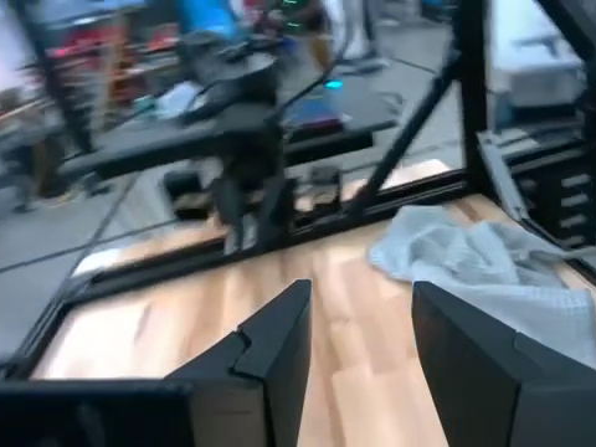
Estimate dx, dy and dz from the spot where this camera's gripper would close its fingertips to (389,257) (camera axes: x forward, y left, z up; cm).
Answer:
(47.0, -11.6, -2.9)

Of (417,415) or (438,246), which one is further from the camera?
(438,246)

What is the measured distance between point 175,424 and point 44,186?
14.257 ft

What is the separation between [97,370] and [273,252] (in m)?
0.303

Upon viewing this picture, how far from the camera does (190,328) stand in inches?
22.65

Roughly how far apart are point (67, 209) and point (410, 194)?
3.718 meters

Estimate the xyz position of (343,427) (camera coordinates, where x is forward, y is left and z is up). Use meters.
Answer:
(0.380, -0.044, -0.196)

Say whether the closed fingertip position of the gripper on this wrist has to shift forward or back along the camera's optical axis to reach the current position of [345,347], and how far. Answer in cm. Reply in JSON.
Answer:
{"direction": "forward", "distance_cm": 36.0}

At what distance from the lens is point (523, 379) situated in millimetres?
56

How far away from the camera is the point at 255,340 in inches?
2.79

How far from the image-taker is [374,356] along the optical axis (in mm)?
444

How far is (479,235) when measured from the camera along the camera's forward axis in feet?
1.807

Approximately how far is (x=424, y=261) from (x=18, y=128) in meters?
4.169

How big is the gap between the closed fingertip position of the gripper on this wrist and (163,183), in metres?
0.349

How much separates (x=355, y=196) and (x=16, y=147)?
3.950 meters

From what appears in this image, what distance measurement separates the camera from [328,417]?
0.394 meters

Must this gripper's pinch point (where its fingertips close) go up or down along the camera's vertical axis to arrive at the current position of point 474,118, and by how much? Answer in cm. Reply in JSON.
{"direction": "up", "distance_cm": 19.3}

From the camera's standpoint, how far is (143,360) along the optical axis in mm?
543

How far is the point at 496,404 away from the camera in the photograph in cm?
6.1

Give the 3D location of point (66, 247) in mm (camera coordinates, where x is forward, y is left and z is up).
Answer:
(2985, 1653, -174)

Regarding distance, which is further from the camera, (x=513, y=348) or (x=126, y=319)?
(x=126, y=319)

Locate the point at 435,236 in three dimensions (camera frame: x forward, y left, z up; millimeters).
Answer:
(575, -202, -19)

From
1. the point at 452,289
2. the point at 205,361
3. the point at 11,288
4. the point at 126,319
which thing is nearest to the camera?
the point at 205,361

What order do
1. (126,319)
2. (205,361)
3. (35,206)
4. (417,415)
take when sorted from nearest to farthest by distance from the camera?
(205,361) < (417,415) < (126,319) < (35,206)

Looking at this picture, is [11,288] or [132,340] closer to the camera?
[132,340]

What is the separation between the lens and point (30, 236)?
3325 mm

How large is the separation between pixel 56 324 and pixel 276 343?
717 mm
